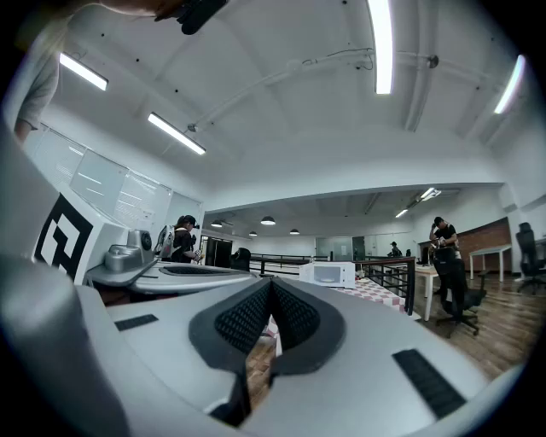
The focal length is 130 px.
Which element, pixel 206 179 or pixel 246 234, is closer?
pixel 206 179

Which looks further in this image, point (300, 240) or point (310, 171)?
point (300, 240)

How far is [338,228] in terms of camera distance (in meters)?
5.291

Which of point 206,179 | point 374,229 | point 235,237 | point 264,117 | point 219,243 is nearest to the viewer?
point 219,243

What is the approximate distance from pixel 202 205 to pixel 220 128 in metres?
2.124

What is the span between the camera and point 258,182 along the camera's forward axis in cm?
297.9

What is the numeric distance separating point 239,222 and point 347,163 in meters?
5.073

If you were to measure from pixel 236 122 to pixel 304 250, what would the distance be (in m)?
4.980

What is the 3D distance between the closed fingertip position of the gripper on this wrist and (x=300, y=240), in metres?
5.506

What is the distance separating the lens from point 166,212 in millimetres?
2541

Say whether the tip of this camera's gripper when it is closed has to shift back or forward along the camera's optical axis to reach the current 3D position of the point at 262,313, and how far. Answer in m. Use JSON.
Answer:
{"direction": "back", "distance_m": 0.019}

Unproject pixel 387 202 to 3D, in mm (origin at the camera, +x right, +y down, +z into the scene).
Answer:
(4596, -525, 4203)

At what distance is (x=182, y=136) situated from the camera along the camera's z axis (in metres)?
1.865

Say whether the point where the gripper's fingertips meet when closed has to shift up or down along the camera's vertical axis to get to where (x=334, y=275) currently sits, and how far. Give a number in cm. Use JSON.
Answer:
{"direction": "down", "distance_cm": 58.3}

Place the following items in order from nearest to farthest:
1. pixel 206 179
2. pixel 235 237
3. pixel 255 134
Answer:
pixel 255 134
pixel 206 179
pixel 235 237

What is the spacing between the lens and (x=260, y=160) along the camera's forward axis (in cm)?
313.1

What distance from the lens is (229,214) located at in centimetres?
565.8

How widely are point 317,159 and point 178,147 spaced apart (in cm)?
332.8

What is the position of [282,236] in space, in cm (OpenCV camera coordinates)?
(38.9, 96.1, 576.4)

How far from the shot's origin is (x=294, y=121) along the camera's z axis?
7.928 feet

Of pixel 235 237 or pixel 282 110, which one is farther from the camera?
pixel 235 237

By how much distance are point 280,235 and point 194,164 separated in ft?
14.095

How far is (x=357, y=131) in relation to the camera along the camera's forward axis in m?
2.145

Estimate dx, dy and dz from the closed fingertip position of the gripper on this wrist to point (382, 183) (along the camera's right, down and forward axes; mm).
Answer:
(1824, -586, 1643)

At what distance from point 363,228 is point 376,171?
3.967 meters

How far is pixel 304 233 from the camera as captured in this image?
558.9 cm

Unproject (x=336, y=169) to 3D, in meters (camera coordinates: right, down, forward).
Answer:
(1.170, -0.869, 2.203)
